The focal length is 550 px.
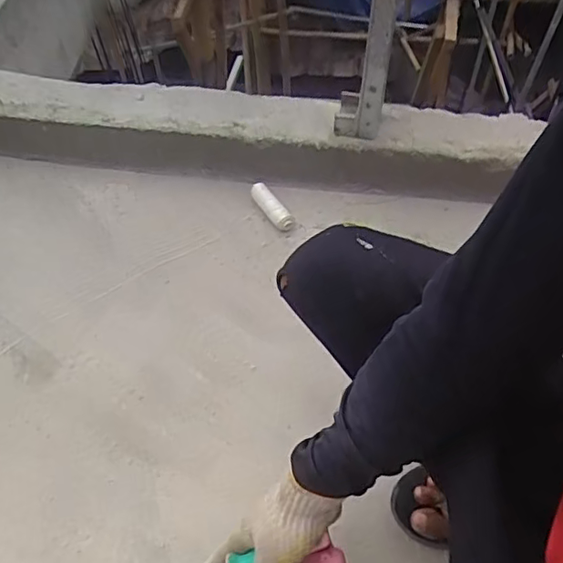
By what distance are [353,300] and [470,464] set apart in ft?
0.575

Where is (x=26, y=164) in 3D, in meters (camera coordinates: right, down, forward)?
(-0.462, -0.213, 1.007)

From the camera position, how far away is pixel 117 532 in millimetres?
688

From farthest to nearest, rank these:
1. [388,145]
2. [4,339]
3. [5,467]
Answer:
[388,145] > [4,339] > [5,467]

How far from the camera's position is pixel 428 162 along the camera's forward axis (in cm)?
92.6

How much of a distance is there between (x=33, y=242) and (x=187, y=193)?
10.64 inches

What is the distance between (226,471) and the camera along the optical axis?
2.378 feet

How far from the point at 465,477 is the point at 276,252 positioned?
53.8 cm

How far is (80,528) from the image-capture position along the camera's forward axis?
68.7cm

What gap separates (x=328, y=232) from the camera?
546 mm

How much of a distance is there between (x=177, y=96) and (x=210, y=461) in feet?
2.019

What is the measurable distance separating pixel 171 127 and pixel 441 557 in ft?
2.508

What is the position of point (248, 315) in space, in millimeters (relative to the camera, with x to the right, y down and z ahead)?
(-51, 53, 854)

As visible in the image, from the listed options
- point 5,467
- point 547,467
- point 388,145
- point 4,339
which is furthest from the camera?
point 388,145

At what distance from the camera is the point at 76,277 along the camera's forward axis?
34.98 inches

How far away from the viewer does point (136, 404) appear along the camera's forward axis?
77.1cm

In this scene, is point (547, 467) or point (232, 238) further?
point (232, 238)

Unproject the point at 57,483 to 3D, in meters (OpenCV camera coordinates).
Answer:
(-0.288, 0.260, 0.713)

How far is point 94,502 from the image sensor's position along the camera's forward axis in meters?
0.703

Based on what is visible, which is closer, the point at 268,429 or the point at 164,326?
the point at 268,429

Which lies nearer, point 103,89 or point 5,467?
point 5,467

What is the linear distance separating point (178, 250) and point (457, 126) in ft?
1.696

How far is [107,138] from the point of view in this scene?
3.190 feet
